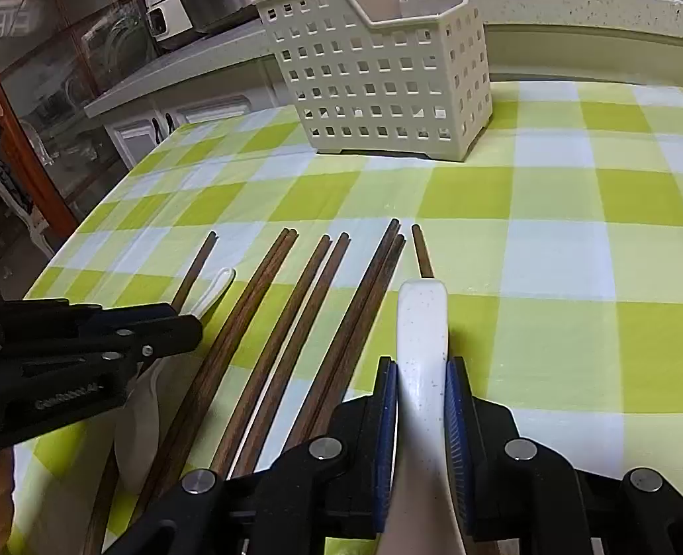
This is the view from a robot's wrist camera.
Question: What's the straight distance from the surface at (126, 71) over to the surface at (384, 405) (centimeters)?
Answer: Just about 166.9 centimeters.

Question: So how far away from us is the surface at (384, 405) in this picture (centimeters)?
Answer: 9.7 centimeters.

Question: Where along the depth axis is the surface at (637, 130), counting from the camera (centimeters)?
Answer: It's roughly 24.0 centimeters from the lens.

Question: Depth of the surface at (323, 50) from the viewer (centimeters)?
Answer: 26.8 centimeters or so.

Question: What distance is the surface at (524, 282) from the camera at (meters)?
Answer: Estimated at 0.184 meters.

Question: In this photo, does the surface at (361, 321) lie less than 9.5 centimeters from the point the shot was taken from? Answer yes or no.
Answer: No

